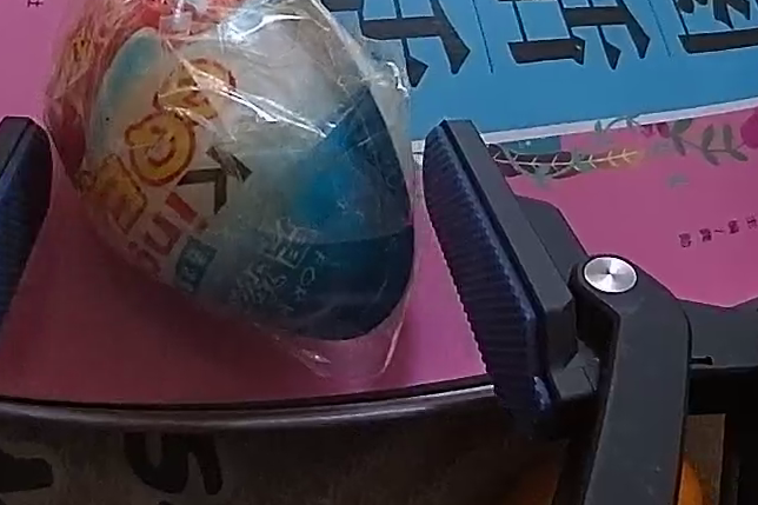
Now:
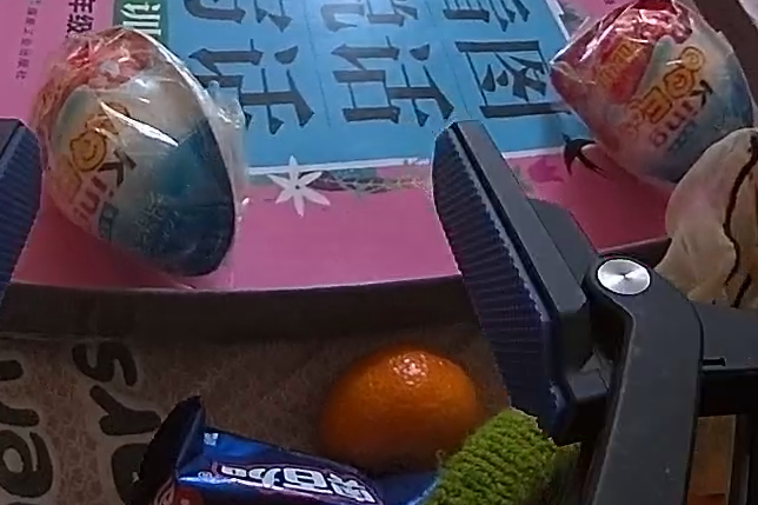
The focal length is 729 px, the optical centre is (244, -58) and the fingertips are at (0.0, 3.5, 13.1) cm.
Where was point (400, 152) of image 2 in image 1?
[590, 111]
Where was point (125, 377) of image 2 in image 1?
[204, 481]
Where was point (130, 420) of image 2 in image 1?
out of view
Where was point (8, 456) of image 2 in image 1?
out of view
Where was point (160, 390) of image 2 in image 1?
[257, 500]
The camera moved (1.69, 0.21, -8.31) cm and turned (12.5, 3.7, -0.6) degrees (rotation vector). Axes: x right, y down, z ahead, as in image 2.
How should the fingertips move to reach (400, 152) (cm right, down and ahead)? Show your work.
Same point in image 1: (590, 111)
Lens distortion: too large to triangulate
Estimated depth ≈ 22.2 cm
Right of the camera ≈ 5.0 cm
Down from the camera ≈ 6.7 cm
From the fingertips = (right, down, depth) − fingertips = (5.0, 6.7, 22.2) − (0.0, 3.5, 13.1) = (5.0, 3.2, 9.1) cm
Is that point where the fingertips would close? no
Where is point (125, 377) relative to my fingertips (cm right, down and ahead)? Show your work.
Same point in image 1: (204, 481)
Lens distortion: too large to triangulate
Estimated depth ≈ 16.0 cm
Right of the camera ≈ -3.0 cm
Down from the camera ≈ 11.1 cm
From the fingertips = (right, down, depth) − fingertips = (-3.0, 11.1, 16.0) − (0.0, 3.5, 13.1) = (-3.0, 7.6, 2.9) cm
Is that point where the fingertips would close? no
